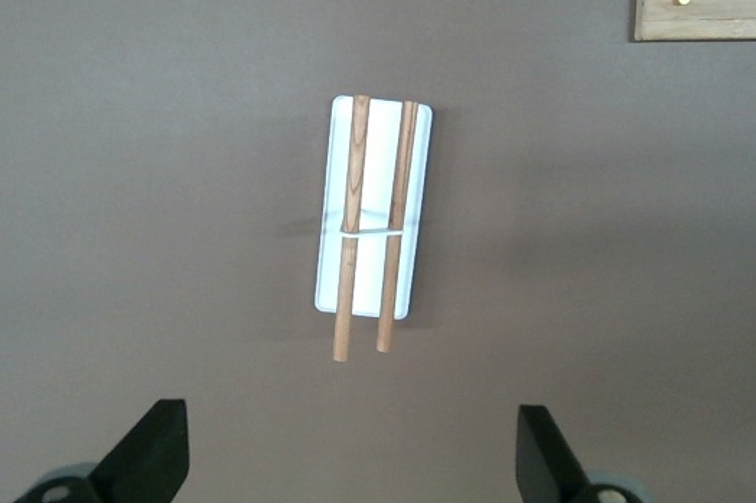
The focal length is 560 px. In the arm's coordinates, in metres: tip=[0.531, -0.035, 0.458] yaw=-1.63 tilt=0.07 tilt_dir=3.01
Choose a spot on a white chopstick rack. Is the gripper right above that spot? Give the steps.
White chopstick rack: pixel (374, 201)
Spot straight below the gripper: (378, 234)
Offset right in the image ≈ -0.004 m
Offset up in the image ≈ 0.024 m
Image right, in the arm's axes = (cos(yaw), sin(yaw)) = (cos(-1.63), sin(-1.63)) = (-0.059, -0.998)
Image up, in the arm's axes = (-sin(yaw), cos(yaw)) = (0.998, -0.059)
Move = offset right · image right + offset up · image up = -0.004 · (-0.059, -0.998) + 0.024 · (0.998, -0.059) = (0.024, 0.003) m
Goal = tip + move = (0.531, -0.035) + (0.024, 0.003) = (0.555, -0.032) m
Distance to move = √(0.024² + 0.003²) = 0.024 m
Lined up (within 0.02 m)? 0.024 ≥ 0.02, so no
